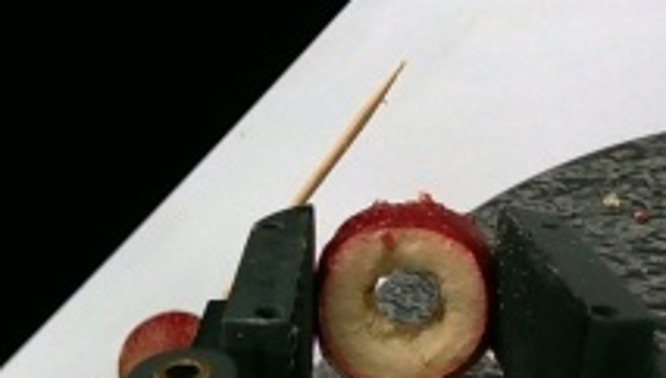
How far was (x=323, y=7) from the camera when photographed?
1.456m

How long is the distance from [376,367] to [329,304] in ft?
0.036

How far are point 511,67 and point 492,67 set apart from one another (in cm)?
1.4

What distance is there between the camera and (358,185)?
35.0 cm

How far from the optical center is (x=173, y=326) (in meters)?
0.173

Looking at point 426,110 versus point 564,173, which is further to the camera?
point 426,110

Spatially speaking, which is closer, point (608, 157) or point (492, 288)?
point (492, 288)

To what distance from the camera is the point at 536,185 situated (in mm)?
225

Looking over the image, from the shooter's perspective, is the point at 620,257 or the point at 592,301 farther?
the point at 620,257

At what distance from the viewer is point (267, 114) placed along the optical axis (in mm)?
517

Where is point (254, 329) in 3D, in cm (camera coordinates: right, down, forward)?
(-0.8, 1.5, 7.2)

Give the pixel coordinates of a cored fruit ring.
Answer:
[404, 295]

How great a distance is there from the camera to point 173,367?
2.77 inches

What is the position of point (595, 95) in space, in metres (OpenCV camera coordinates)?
(0.109, -0.039, 0.281)

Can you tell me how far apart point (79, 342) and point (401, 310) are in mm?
270

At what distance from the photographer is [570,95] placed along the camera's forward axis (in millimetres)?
293

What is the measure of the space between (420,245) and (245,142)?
1.369ft

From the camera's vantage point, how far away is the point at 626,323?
6.9cm
